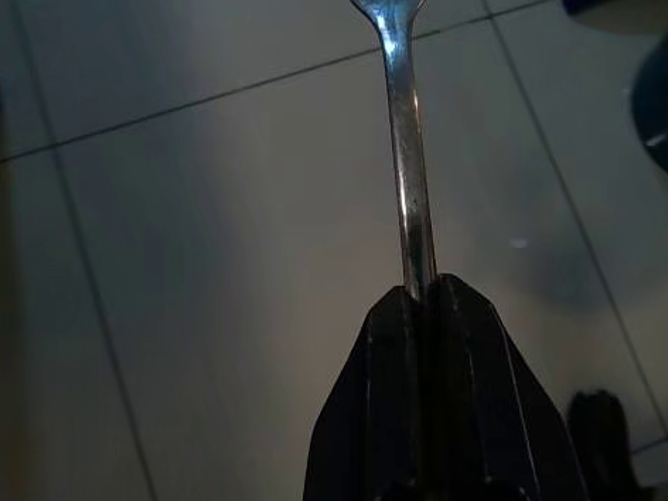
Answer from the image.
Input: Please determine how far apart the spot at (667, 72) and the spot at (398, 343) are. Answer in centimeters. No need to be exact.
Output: 78
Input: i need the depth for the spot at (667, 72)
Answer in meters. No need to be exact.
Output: 0.70
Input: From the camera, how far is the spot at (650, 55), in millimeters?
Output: 746
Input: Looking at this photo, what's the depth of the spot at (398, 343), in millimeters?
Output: 84
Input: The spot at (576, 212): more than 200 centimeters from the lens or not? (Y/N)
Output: N.
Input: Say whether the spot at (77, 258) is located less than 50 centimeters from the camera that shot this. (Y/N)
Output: N.
